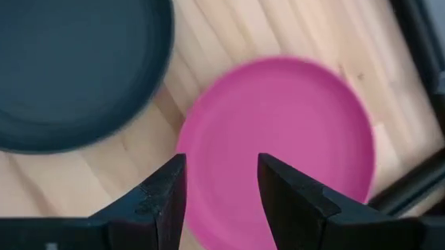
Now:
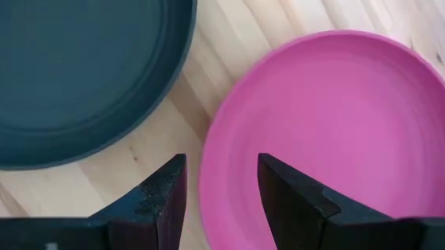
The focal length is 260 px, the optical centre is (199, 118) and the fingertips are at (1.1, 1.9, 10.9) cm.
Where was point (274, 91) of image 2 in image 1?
[233, 99]
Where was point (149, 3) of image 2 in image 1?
[139, 28]
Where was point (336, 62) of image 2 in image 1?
[281, 78]
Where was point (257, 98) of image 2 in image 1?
[220, 103]
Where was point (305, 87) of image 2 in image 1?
[257, 96]
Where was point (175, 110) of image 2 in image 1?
[158, 110]
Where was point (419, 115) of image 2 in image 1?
[342, 121]
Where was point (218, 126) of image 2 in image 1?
[190, 125]
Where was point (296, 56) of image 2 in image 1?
[250, 72]
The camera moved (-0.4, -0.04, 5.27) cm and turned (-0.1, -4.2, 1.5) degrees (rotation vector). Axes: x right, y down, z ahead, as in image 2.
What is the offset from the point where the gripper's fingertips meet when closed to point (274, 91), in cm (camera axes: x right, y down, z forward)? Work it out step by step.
In image 1: (233, 99)
Lens distortion: small
Without the rotation = (233, 99) rotated by (0.1, 4.2, -1.5) degrees = (252, 97)
Parallax in x = 252 - 274 = -22 px
Pixels from centre = 252 - 199 = 53 px
Depth = (focal length * move right - pixels from centre * move ahead) / parallax = (260 * (-0.4) - 53 * 5.27) / (-22) = (-104 - 279.31) / (-22) = -383.31 / (-22) = 17.4 cm
Right of the camera = (x - centre x) * depth / focal length = (274 - 199) * 17.4 / 260 = 5.0 cm
Down from the camera = (y - centre y) * depth / focal length = (91 - 118) * 17.4 / 260 = -1.8 cm
Offset = (right, down, depth) - fingertips = (5.0, -1.8, 17.4) - (1.1, 1.9, 10.9) = (3.9, -3.7, 6.5) cm
Would the fingertips close on that exact spot? no
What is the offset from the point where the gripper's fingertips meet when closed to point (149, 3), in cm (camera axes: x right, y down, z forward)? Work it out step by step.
In image 1: (139, 28)
Lens distortion: small
Without the rotation = (139, 28) rotated by (0.1, 4.2, -1.5) degrees = (156, 30)
Parallax in y = 30 - 3 = 27 px
Pixels from centre = 30 - 118 = -88 px
Depth = (focal length * move down - pixels from centre * move ahead) / parallax = (260 * (-0.04) - (-88) * 5.27) / 27 = (-10.4 - (-463.76)) / 27 = 453.36 / 27 = 16.8 cm
Right of the camera = (x - centre x) * depth / focal length = (149 - 199) * 16.8 / 260 = -3.2 cm
Down from the camera = (y - centre y) * depth / focal length = (3 - 118) * 16.8 / 260 = -7.4 cm
Offset = (right, down, depth) - fingertips = (-3.2, -7.4, 16.8) - (1.1, 1.9, 10.9) = (-4.3, -9.3, 5.9) cm
Would the fingertips close on that exact spot? no
